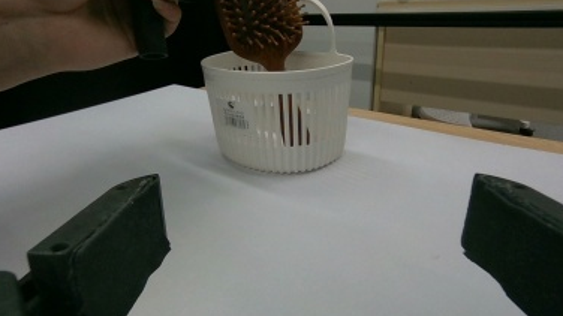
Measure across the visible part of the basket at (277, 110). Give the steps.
True size ≈ 15.3 cm
Edge pixels: (216, 133), (353, 61)
Apparent size = sqrt((353 - 216)^2 + (133 - 61)^2) = 155 px
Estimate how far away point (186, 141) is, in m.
0.415
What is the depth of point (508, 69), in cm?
116.4
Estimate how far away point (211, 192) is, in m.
0.302
